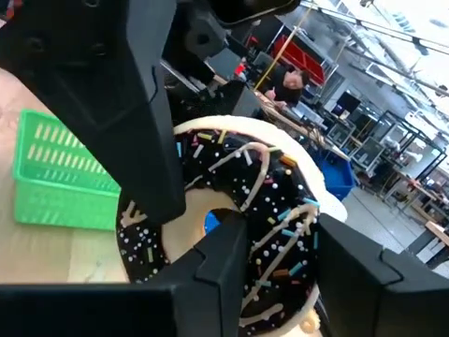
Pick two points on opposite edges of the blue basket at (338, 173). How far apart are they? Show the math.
True size: about 36.9 cm
Edge pixels: (334, 164), (344, 197)
Apparent size = sqrt((344 - 334)^2 + (197 - 164)^2) = 34 px
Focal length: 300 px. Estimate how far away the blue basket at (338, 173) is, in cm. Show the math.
Depth = focal length * true size / apparent size = 300 * 36.9 / 34 = 325.6 cm
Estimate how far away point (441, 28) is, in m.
4.134
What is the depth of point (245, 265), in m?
0.093
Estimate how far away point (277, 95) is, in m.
2.751
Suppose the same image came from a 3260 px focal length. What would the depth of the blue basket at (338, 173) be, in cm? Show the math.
Depth = focal length * true size / apparent size = 3260 * 36.9 / 34 = 3538.1 cm
